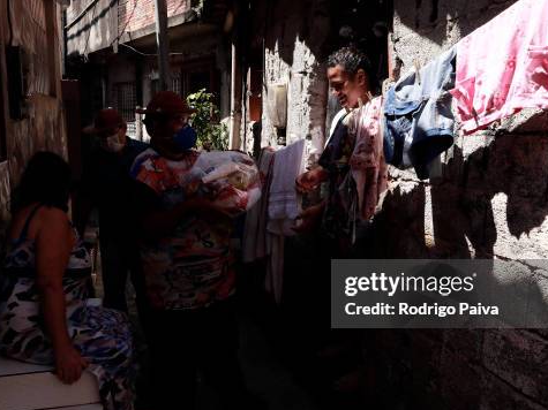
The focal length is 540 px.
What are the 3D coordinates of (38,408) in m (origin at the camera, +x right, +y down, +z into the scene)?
(-0.98, 0.85, 2.21)

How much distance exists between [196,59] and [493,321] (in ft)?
33.5

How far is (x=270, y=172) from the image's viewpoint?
3.51 metres

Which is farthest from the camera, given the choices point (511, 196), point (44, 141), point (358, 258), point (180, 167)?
point (44, 141)

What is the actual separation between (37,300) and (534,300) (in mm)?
2073

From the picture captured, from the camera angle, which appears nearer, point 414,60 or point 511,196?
point 511,196

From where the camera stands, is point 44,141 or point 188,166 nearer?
point 188,166

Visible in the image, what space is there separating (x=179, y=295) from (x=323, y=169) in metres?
1.14

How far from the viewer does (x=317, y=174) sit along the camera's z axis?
327 cm

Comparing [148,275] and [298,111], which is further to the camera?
[298,111]

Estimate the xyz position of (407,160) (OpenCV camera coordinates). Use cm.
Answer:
(62, -21, 252)

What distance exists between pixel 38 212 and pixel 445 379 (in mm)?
2136

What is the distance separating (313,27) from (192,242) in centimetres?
309

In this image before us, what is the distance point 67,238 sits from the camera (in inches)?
88.9

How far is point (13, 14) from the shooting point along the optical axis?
3861 mm

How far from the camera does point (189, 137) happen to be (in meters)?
2.95

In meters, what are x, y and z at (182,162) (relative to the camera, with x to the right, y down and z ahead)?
(-0.51, -0.23, 2.99)

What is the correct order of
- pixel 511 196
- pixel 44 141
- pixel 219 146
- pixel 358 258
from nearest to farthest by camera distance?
pixel 511 196
pixel 358 258
pixel 44 141
pixel 219 146

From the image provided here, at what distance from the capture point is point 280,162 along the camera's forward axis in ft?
11.2

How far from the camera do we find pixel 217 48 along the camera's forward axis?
35.3ft

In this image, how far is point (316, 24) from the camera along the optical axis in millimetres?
5176

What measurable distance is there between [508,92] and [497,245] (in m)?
0.75

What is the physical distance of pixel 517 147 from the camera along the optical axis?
229cm
